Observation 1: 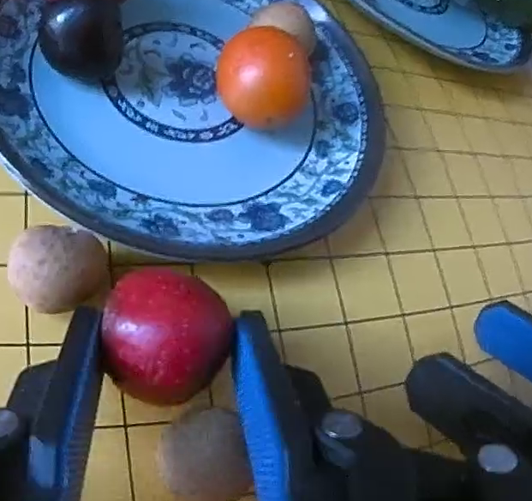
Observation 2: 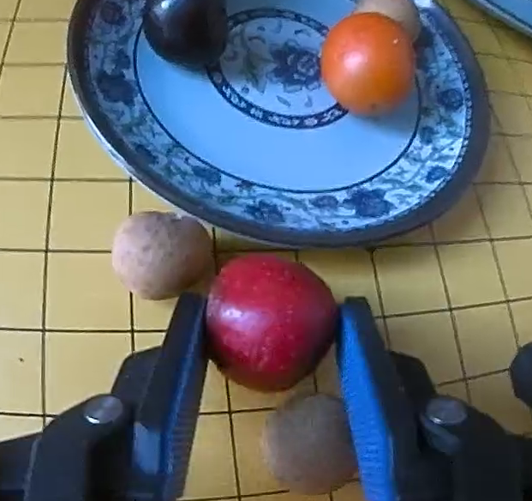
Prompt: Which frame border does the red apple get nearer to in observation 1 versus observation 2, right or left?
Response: Left

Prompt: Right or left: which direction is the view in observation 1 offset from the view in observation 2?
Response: Right

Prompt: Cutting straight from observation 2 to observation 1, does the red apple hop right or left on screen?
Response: Left

